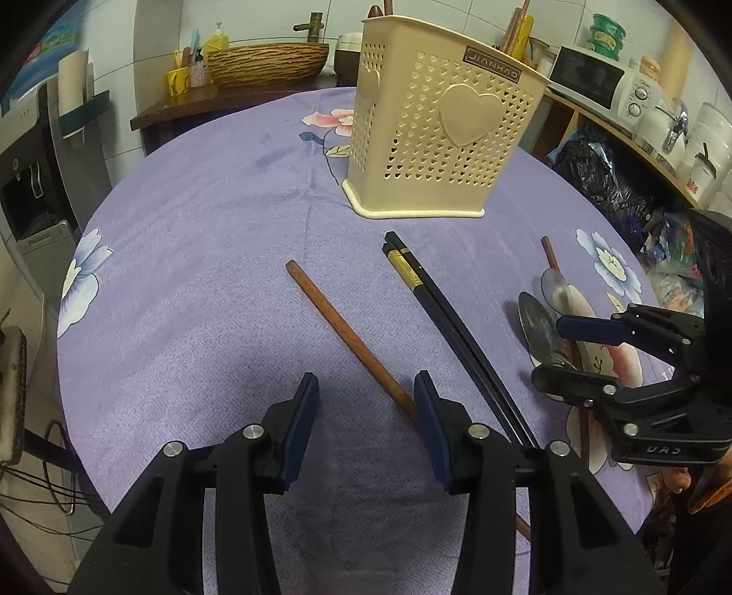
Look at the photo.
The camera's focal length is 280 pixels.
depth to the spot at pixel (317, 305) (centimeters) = 15.2
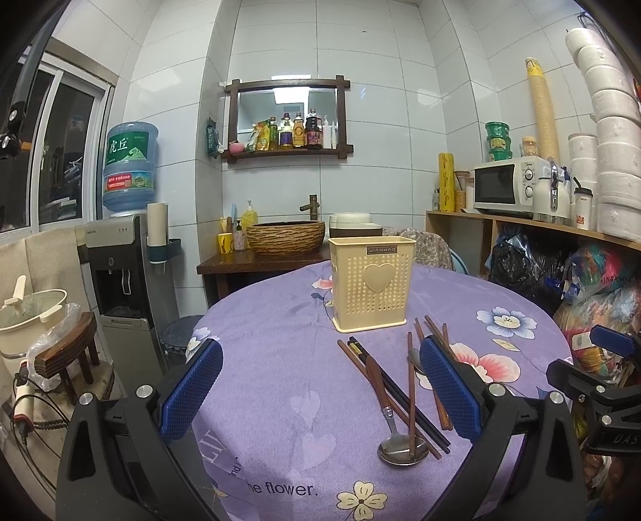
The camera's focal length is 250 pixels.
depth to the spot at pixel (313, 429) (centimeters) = 21.1
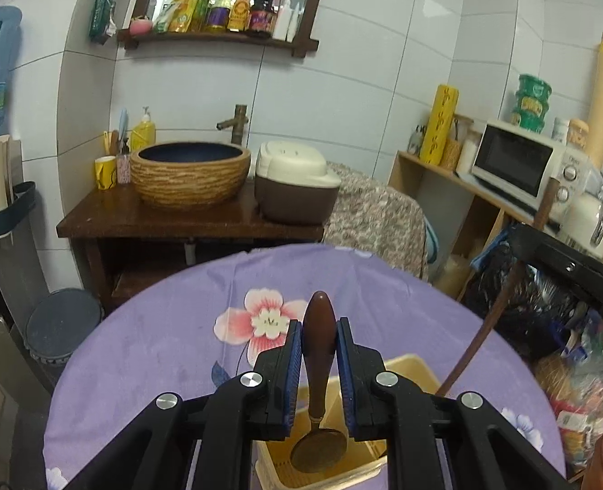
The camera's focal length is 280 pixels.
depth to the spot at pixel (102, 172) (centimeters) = 75.5
